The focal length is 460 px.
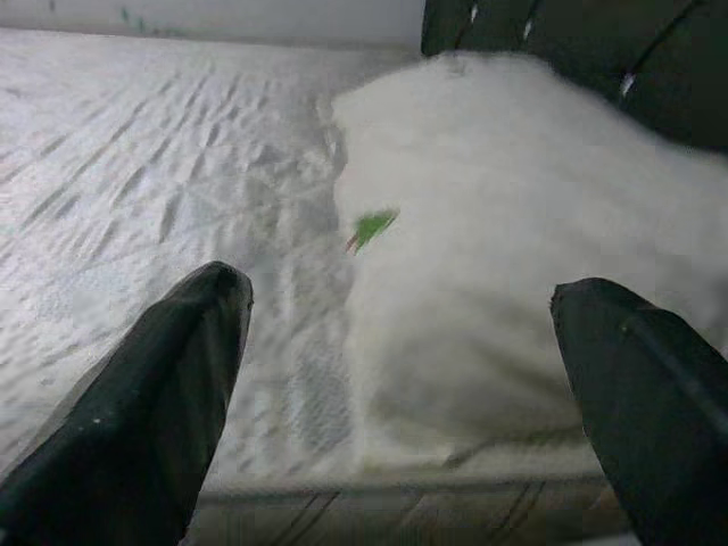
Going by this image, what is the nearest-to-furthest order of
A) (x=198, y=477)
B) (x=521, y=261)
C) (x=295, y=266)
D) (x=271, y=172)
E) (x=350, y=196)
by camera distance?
(x=198, y=477) → (x=521, y=261) → (x=350, y=196) → (x=295, y=266) → (x=271, y=172)

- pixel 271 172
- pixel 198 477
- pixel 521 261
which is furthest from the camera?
pixel 271 172

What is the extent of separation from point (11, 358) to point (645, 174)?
1.670 ft

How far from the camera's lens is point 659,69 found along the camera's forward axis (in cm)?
48.1

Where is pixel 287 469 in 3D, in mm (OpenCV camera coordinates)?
(-54, 137, 315)

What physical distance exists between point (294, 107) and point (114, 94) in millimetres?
349

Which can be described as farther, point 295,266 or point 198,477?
point 295,266

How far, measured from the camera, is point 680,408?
64 millimetres

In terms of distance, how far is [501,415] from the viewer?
313 millimetres

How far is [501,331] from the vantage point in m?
0.298

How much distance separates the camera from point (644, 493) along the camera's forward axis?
0.237ft

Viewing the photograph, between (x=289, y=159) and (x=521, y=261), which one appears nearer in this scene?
(x=521, y=261)

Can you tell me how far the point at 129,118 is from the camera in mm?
804

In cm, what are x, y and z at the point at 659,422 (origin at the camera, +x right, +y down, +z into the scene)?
(4.3, 2.3, 6.8)

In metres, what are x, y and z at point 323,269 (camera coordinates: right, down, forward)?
(-0.046, 0.001, 0.501)

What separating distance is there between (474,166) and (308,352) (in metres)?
0.208

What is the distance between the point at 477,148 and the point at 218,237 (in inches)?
12.07

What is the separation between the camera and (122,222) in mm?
540

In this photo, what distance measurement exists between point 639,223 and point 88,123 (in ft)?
2.726

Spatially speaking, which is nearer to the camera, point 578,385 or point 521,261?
point 578,385

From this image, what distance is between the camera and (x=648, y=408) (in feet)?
0.231

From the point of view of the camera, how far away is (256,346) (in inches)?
15.83

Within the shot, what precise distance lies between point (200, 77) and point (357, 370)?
92.7 centimetres
